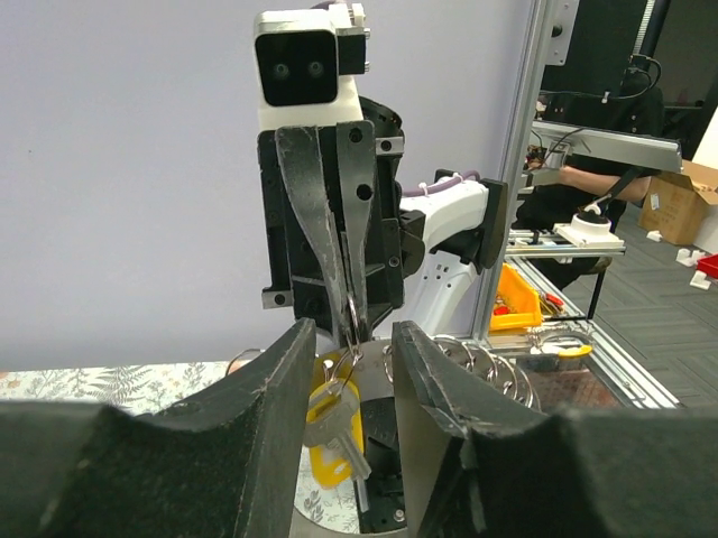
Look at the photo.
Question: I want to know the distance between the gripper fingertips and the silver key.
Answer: roughly 1.1 inches

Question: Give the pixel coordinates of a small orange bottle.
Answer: no small orange bottle in view

